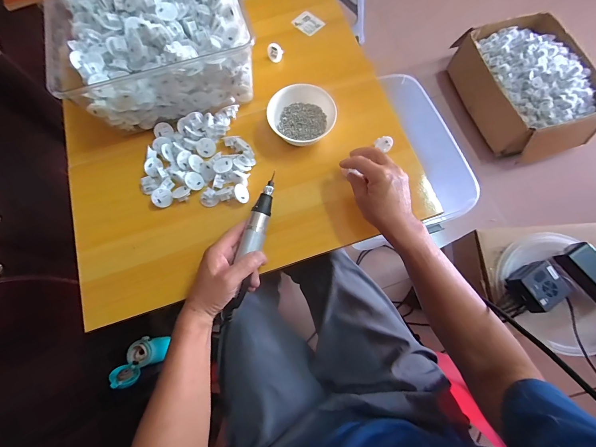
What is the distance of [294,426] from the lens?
48.0 centimetres

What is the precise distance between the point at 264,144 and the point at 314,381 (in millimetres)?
441

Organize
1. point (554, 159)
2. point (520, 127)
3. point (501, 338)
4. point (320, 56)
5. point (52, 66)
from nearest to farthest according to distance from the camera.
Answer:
point (501, 338) → point (52, 66) → point (320, 56) → point (520, 127) → point (554, 159)

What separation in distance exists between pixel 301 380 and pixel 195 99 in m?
0.520

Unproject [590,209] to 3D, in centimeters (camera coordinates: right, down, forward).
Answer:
(106.4, -5.0, 108.8)

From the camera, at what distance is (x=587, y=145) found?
0.980m

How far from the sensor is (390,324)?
1.712 feet

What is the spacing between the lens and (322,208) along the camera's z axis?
505 mm

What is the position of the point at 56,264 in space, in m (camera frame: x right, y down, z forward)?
(-0.503, 0.084, 0.622)

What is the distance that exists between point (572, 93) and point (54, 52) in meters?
1.279

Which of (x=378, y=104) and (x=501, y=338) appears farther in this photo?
(x=378, y=104)

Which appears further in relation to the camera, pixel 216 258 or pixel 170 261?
pixel 170 261

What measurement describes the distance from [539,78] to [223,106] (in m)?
0.981

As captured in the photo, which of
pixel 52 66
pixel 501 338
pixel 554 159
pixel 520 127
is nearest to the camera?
pixel 501 338

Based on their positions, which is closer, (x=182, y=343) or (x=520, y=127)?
(x=182, y=343)

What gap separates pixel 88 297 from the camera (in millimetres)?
467

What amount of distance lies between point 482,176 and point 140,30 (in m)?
1.071

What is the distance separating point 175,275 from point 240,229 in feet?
0.441

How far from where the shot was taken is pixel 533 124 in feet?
3.041

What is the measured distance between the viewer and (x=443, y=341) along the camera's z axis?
16.05 inches

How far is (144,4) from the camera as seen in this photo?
18.95 inches

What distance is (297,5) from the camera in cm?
64.5

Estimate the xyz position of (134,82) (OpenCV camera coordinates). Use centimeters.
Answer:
(-26.5, -22.9, 48.5)
